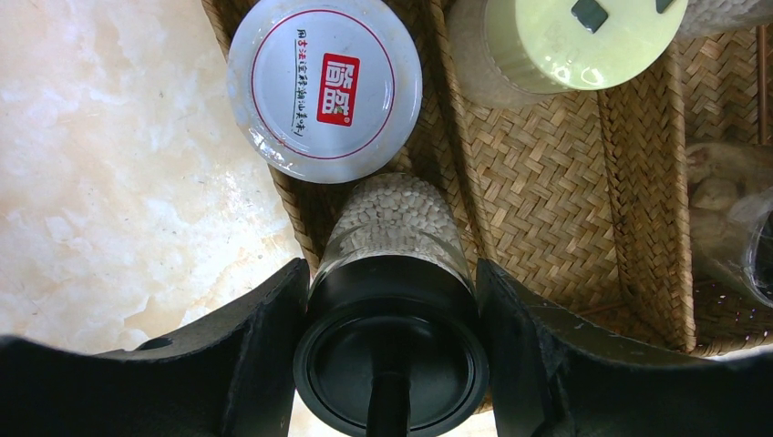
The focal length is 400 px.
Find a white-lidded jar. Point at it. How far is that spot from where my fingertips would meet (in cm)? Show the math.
Where the fingertips would meet: pixel (393, 269), depth ≈ 14.9 cm
White-lidded jar: pixel (323, 86), depth ≈ 12.1 cm
Forward = object depth - fingertip depth = 12.1 - 14.9 = -2.8 cm
Right of the fingertips ≈ -2.2 cm
Down from the fingertips ≈ -6.0 cm
Total distance = √(forward² + right² + down²) = √((-2.8)² + (-2.2)² + (-6.0)²) = 7.0 cm
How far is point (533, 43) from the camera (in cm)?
10.7
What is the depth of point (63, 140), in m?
0.22
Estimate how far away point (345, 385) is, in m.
0.12
